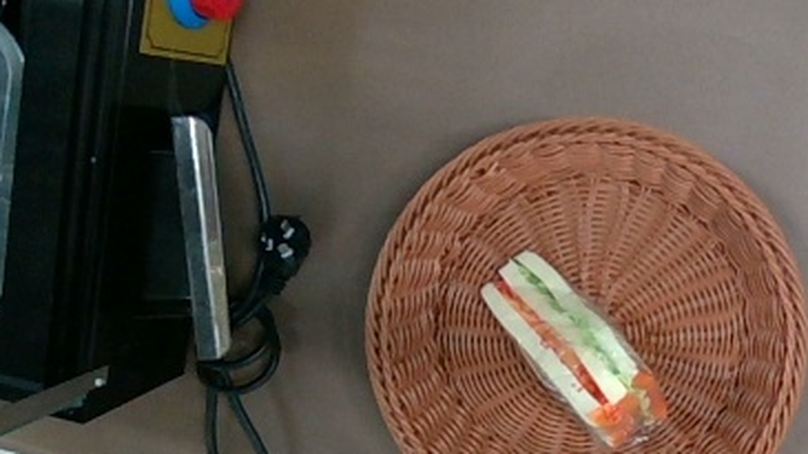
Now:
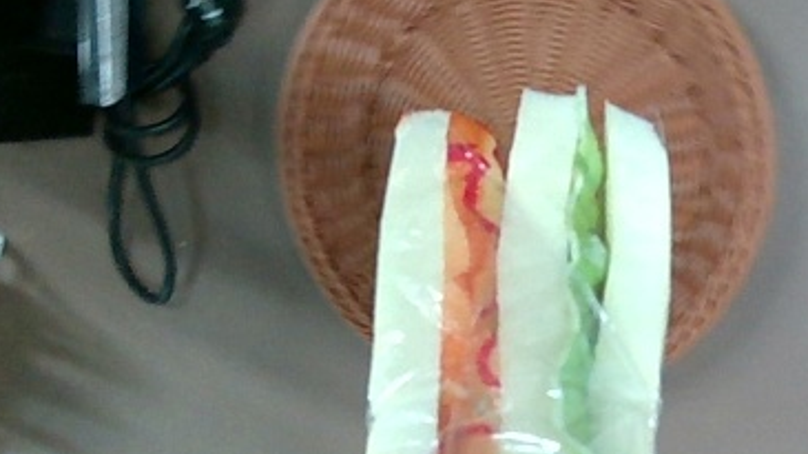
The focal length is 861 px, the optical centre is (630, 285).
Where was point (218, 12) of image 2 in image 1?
[291, 250]
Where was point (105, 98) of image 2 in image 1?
[216, 352]
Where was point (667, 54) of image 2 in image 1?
[694, 222]
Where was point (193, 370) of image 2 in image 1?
out of view
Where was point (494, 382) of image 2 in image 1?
out of view
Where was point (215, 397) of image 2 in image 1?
out of view
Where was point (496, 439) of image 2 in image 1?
out of view
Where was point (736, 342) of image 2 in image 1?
out of view
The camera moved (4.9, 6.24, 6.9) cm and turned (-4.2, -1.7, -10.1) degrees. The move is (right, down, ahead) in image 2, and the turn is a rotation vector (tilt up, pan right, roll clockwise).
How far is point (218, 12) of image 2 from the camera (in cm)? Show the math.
Match in image 1: (291, 250)
Lens distortion: small
Corrected for the turn = (291, 250) rotated by (4.2, 1.7, 10.1) degrees = (334, 131)
Parallax in y = 131 − 12 = 119 px
Pixels from centre = 131 − 285 = -154 px
Depth = (focal length × move down − pixels from centre × move ahead) / parallax = (861 × 6.24 − (-154) × 6.9) / 119 = (5372.64 − (-1062.6)) / 119 = 6435.24 / 119 = 54.1 cm
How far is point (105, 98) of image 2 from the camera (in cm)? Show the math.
Match in image 1: (216, 352)
Lens distortion: small
Corrected for the turn = (216, 352) rotated by (4.2, 1.7, 10.1) degrees = (247, 218)
Parallax in x = 247 − 105 = 142 px
Pixels from centre = 247 − 630 = -383 px
Depth = (focal length × move right − pixels from centre × move ahead) / parallax = (861 × 4.9 − (-383) × 6.9) / 142 = (4218.9 − (-2642.7)) / 142 = 6861.6 / 142 = 48.3 cm
